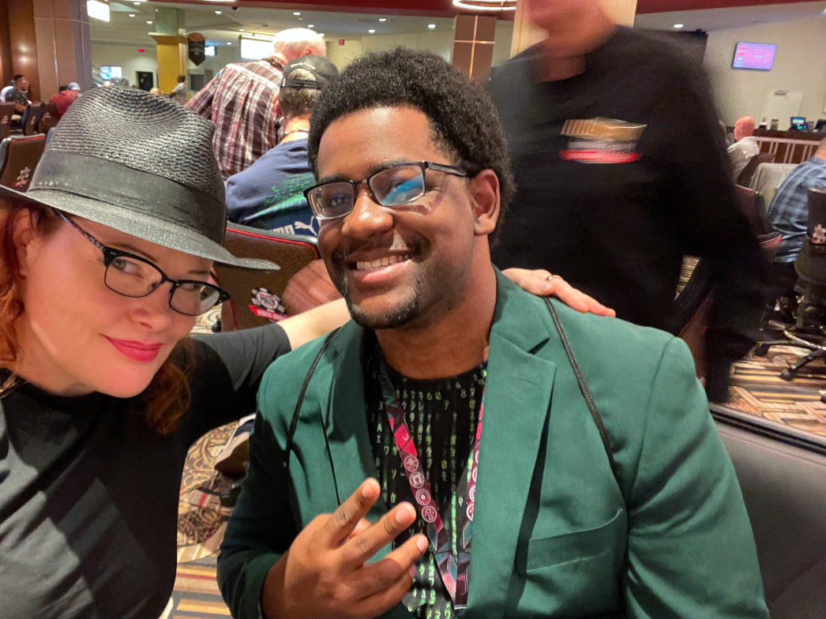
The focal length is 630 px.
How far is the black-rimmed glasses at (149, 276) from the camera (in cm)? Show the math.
Edges: (55, 212), (229, 295)
Actual size ≈ 17.6 cm
Size in pixels = √((229 - 55)² + (295 - 212)²) = 193 px
Distance = focal length · actual size / size in pixels = 630 · 17.6 / 193 = 57.5 cm
